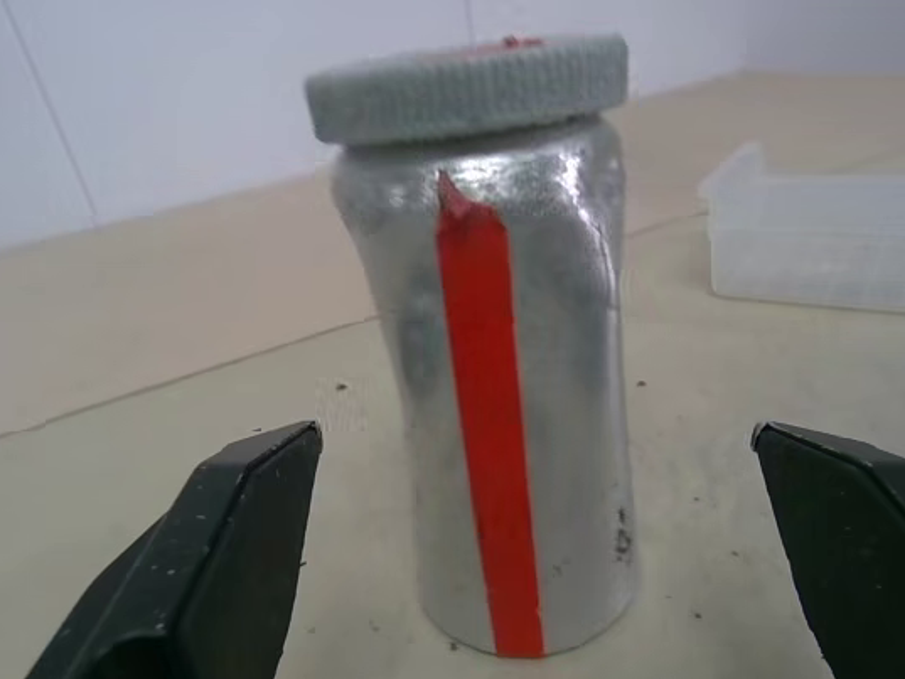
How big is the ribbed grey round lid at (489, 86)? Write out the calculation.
Physical size ≈ 4.3 cm
Opposite edges: (312, 114), (625, 66)
Size in pixels = √((625 - 312)² + (114 - 66)²) = 317 px
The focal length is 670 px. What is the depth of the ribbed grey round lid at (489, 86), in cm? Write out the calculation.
Depth = focal length × physical size / size in pixels = 670 × 4.3 / 317 = 9.1 cm
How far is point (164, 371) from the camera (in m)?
0.262
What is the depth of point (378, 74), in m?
0.084
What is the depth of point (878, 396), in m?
0.190
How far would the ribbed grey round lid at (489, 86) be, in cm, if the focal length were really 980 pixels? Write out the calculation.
Depth = focal length × physical size / size in pixels = 980 × 4.3 / 317 = 13.3 cm
